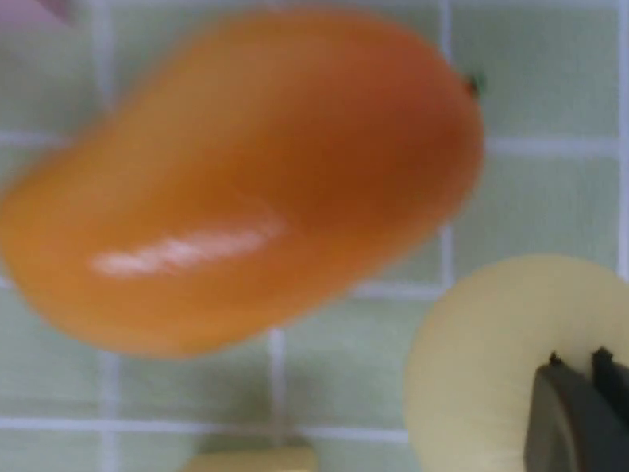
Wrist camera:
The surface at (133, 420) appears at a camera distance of 8.2 in.
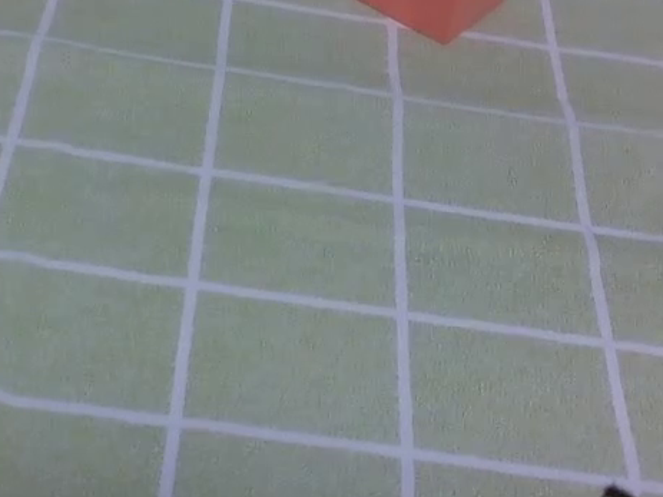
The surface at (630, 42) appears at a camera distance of 15.6 in.
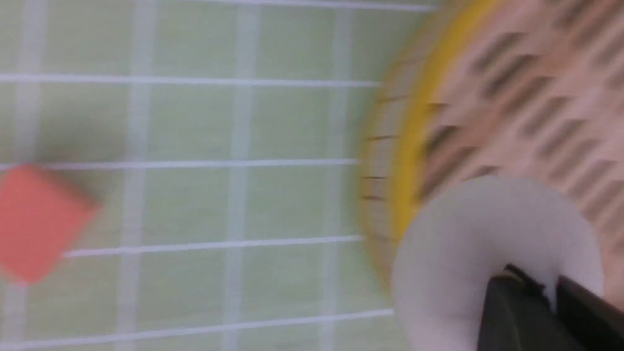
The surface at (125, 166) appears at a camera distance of 10.2 in.
